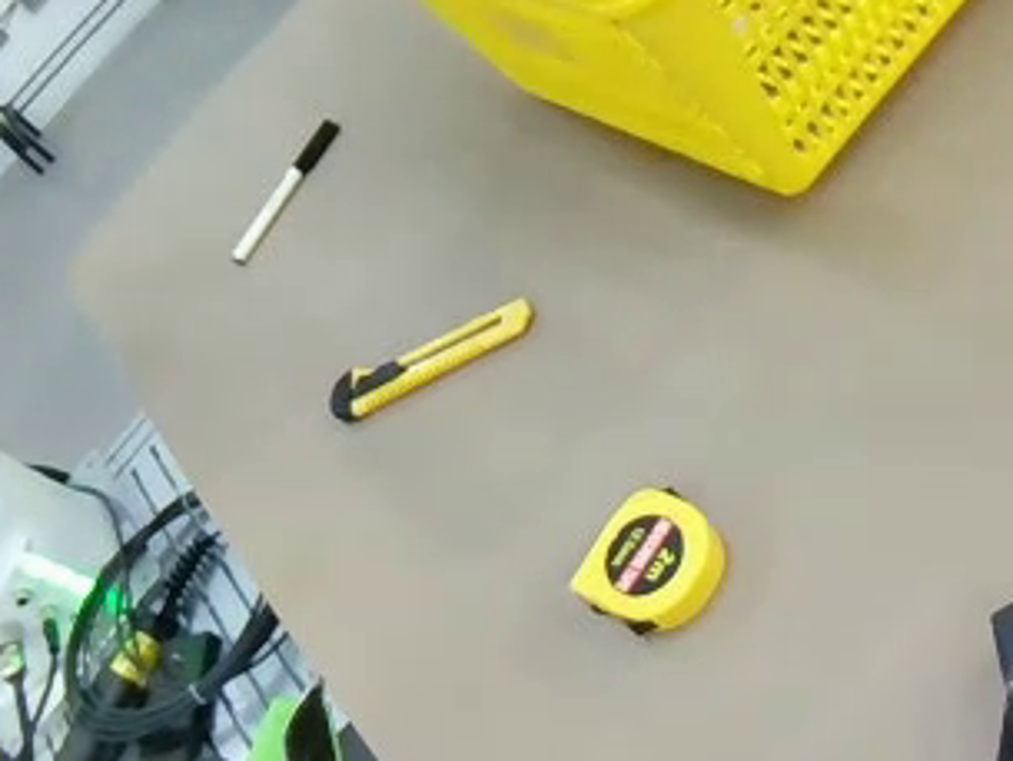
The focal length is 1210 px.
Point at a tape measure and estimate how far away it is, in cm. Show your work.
Position in the image: (649, 576)
Opposite edges: (622, 618), (692, 509)
Size in the image = sqrt((692 - 622)^2 + (618 - 509)^2) = 130 px
True size: about 5.6 cm
Depth = focal length * true size / size in the image = 1210 * 5.6 / 130 = 52.1 cm
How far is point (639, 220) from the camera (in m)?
0.683
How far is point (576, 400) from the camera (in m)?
0.629
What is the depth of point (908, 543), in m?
0.485
